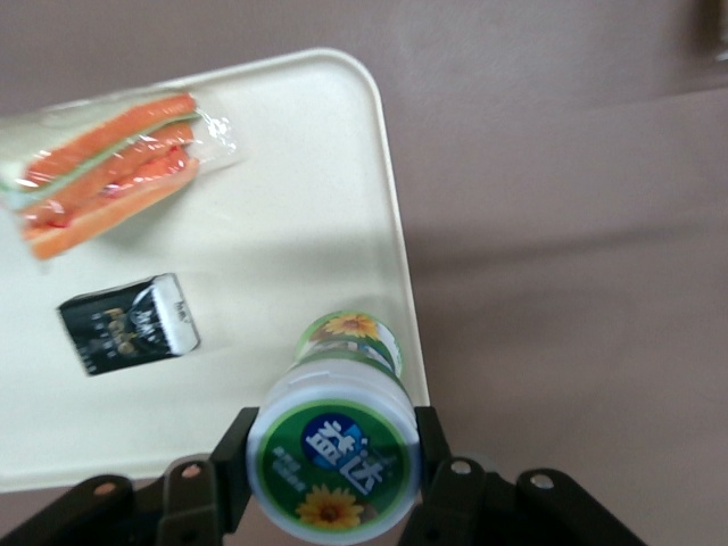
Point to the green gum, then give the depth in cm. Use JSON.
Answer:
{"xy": [333, 453], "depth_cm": 12.7}

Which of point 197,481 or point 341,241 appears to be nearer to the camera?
point 197,481

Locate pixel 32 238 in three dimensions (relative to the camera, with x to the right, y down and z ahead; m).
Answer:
(-0.163, -0.017, 0.210)

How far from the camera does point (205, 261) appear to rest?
29.7cm

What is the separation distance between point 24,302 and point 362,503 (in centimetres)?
31.6

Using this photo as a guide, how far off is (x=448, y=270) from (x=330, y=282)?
0.078m

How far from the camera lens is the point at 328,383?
12.7 cm

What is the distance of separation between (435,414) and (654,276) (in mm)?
217

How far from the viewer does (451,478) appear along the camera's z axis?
0.332ft

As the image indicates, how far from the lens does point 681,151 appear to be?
25.7 cm

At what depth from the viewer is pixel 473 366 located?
0.303 m

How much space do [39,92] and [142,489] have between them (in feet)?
0.952

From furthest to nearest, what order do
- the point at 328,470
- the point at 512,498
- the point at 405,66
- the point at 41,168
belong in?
the point at 405,66, the point at 41,168, the point at 328,470, the point at 512,498

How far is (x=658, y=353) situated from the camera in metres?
0.290

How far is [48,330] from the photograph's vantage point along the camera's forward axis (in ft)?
1.055

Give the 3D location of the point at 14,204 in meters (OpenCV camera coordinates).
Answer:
(-0.167, -0.033, 0.204)

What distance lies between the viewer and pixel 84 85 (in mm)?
276

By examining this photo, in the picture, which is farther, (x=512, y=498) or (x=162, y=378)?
(x=162, y=378)
